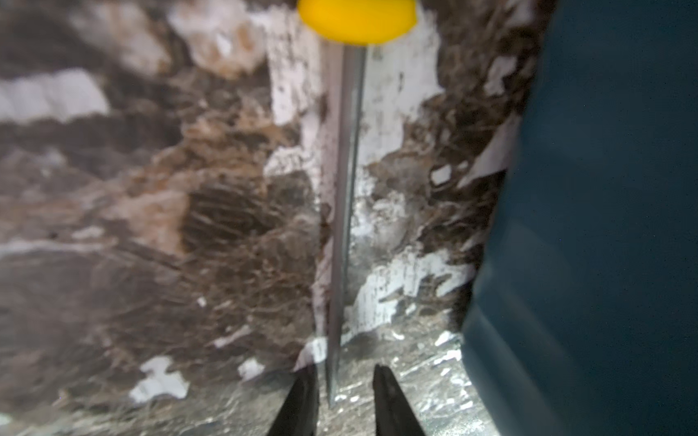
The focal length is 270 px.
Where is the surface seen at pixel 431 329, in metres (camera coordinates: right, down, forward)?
(0.030, 0.039, 0.101)

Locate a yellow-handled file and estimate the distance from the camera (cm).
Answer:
(343, 192), 6.1 cm

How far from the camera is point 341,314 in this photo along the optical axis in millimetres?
82

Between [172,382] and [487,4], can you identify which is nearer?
[487,4]

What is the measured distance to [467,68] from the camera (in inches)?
2.24

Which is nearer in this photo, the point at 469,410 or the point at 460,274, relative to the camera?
the point at 460,274

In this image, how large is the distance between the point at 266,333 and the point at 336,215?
3.9cm

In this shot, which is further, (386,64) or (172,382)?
(172,382)

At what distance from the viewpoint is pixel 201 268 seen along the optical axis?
0.200 ft

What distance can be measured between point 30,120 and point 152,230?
0.88 inches

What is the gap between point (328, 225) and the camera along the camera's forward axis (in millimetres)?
66

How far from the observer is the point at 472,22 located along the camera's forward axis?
0.053 meters

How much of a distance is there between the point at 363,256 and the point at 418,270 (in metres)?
0.020

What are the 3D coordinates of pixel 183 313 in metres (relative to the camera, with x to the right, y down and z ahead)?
(-0.040, 0.022, 0.066)

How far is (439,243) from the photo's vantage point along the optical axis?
0.080 meters

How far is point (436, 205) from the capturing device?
7.2 cm

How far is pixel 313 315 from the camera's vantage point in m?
0.079
